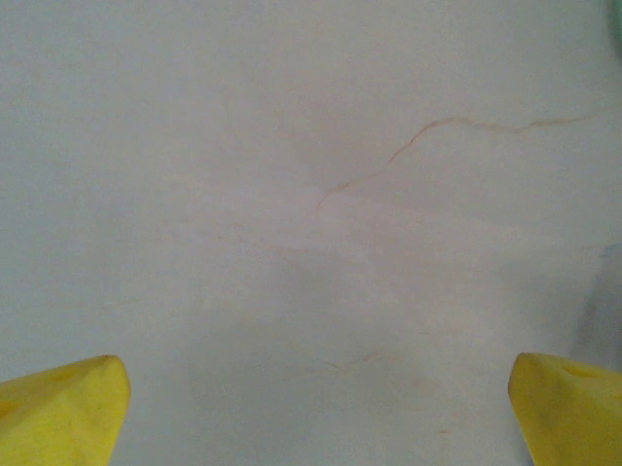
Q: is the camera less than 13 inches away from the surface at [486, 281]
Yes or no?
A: Yes.
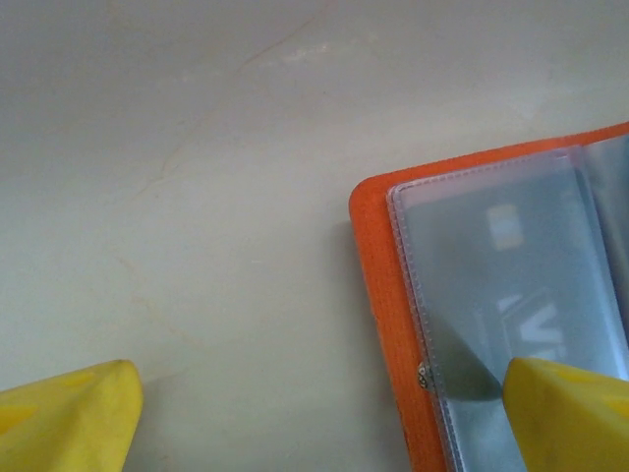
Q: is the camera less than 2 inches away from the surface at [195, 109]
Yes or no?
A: No.
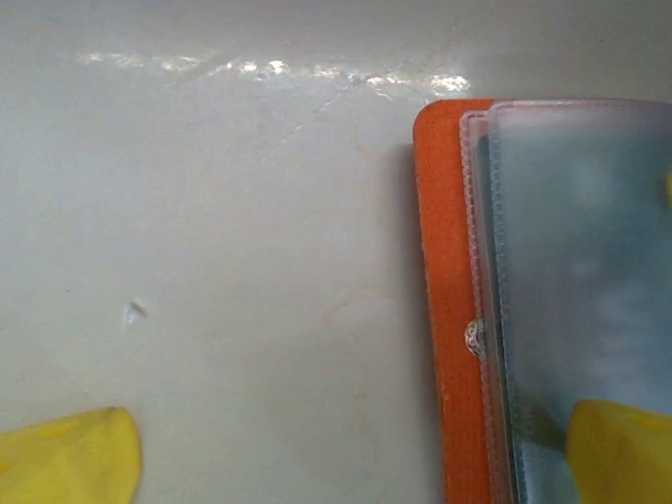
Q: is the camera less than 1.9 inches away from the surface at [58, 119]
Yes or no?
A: No.
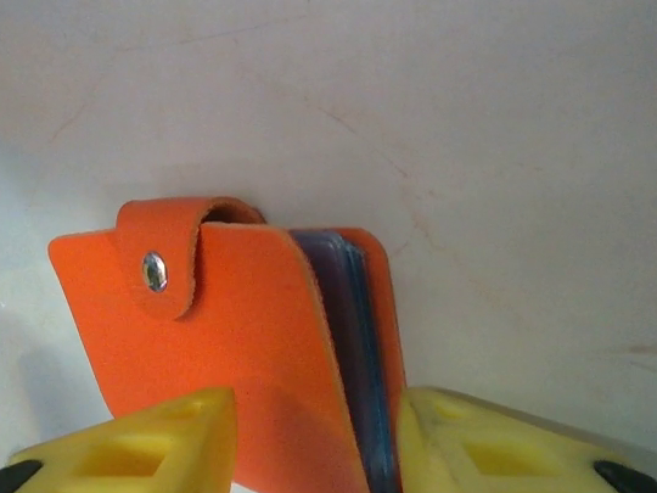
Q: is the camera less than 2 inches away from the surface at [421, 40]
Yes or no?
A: No.
